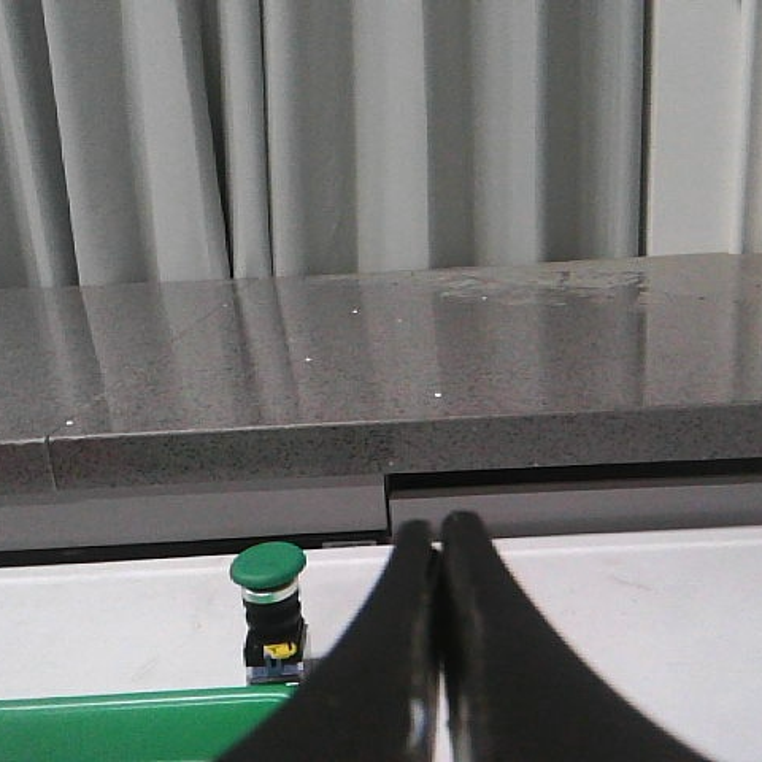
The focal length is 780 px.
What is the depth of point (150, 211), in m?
1.119
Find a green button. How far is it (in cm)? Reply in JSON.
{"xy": [269, 564], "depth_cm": 40.2}
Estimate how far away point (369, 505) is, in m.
0.558
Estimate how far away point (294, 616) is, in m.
0.406
